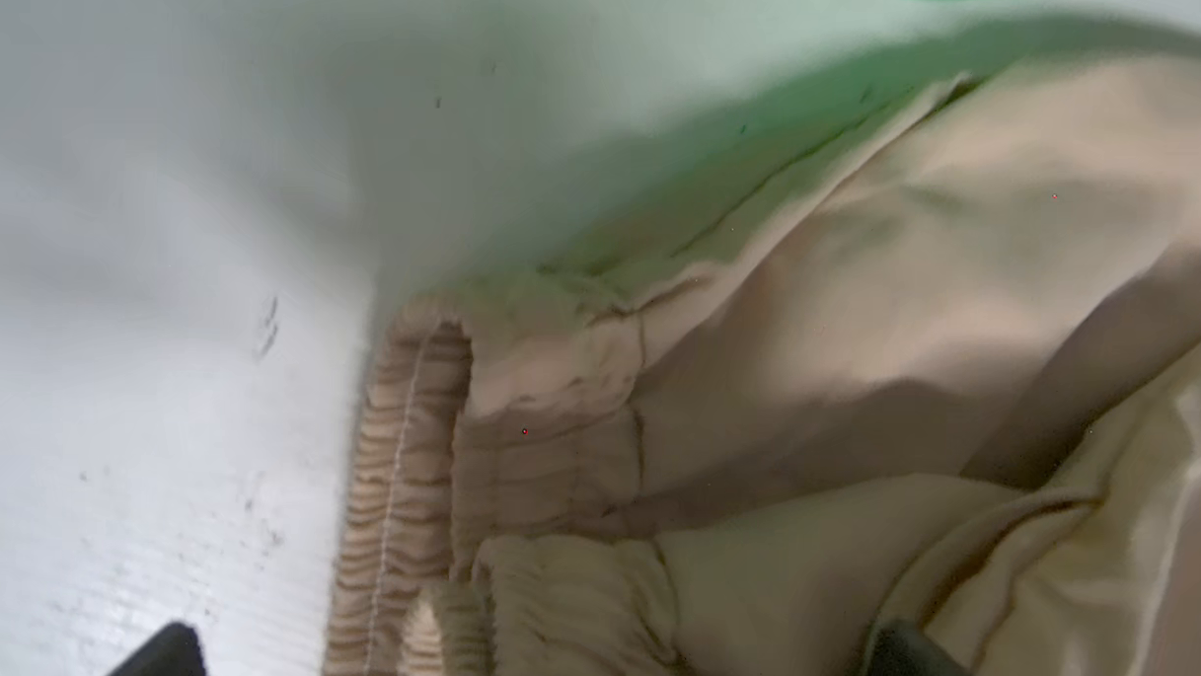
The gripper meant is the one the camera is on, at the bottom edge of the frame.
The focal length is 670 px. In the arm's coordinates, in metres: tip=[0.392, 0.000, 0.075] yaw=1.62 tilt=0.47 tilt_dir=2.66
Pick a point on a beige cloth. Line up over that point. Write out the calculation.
Beige cloth: at (710, 443)
Where the gripper would land: (466, 512)
Offset right in the picture ≈ 0.057 m
Offset up in the picture ≈ 0.010 m
Picture right, in the arm's axes = (cos(yaw), sin(yaw)) = (cos(1.62), sin(1.62)) = (-0.049, 0.999)
Picture up, in the arm's axes = (-sin(yaw), cos(yaw)) = (-0.999, -0.049)
Move = offset right × picture right + offset up × picture up = 0.057 × (-0.049, 0.999) + 0.010 × (-0.999, -0.049) = (-0.013, 0.056) m
New position = tip + move = (0.392, 0.000) + (-0.013, 0.056) = (0.379, 0.056) m
Length of the move = √((-0.013)² + 0.056²) = 0.057 m
Lined up to begin with (within 0.02 m)? 0.057 ≥ 0.02, so no
